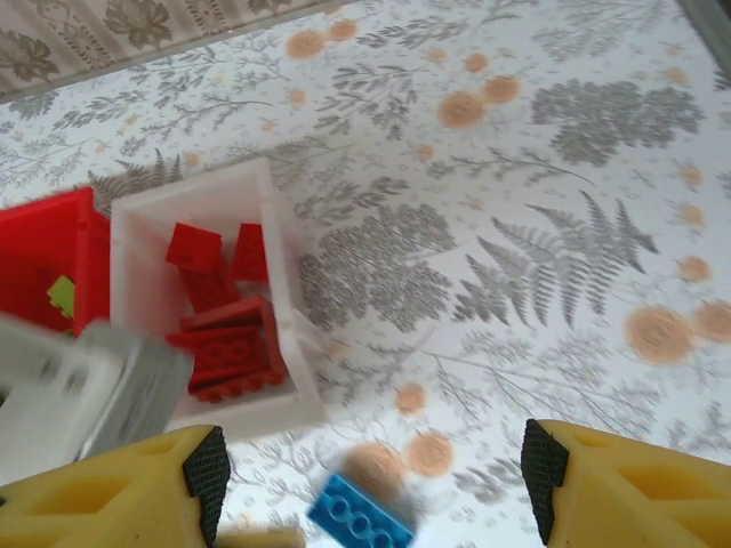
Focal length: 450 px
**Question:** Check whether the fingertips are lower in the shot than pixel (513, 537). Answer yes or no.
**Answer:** No.

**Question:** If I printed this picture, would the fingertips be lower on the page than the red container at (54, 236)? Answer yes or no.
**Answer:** Yes.

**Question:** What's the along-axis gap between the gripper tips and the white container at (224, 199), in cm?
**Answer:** 25.2

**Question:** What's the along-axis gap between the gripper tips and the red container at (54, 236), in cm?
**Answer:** 27.6

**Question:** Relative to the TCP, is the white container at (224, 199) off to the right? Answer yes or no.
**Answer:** No.

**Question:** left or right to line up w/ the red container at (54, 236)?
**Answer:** left

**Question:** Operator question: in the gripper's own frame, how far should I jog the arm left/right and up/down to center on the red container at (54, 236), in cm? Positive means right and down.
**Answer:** [-25.9, 5.5]

